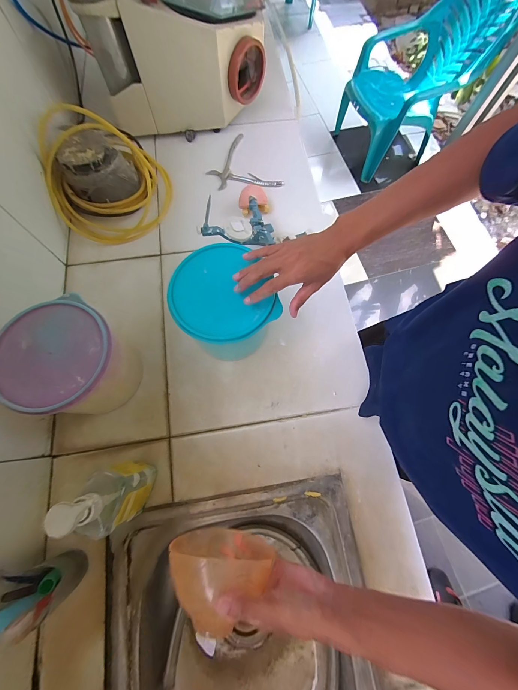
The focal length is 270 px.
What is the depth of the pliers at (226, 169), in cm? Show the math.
Edges: (237, 134), (282, 186)
Real size across the view ≈ 17.4 cm
Size in pixels = sqrt((282 - 237)^2 + (186 - 134)^2) = 69 px
Depth = focal length * real size / size in pixels = 270 * 17.4 / 69 = 68.1 cm
